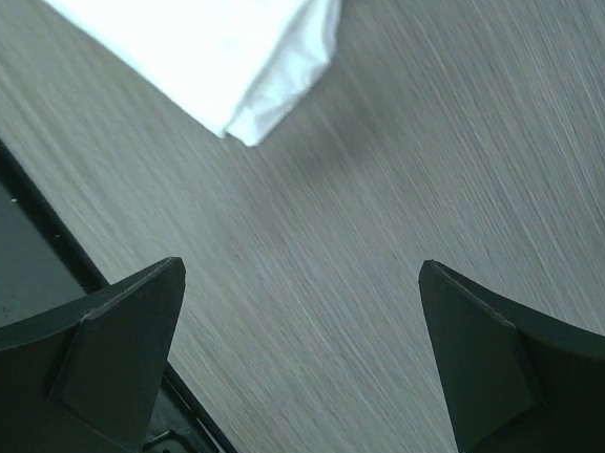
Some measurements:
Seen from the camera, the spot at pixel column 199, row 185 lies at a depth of 289 mm.
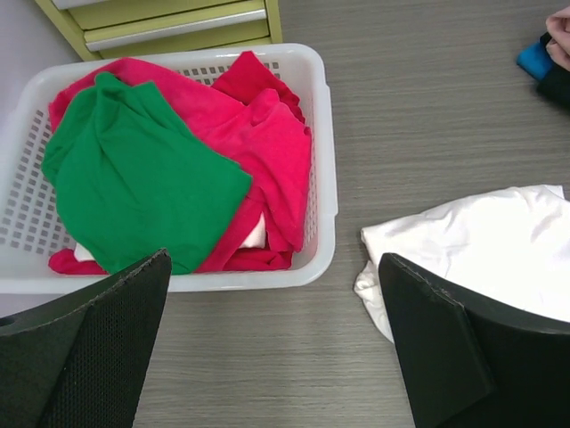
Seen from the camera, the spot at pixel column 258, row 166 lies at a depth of 343 mm.
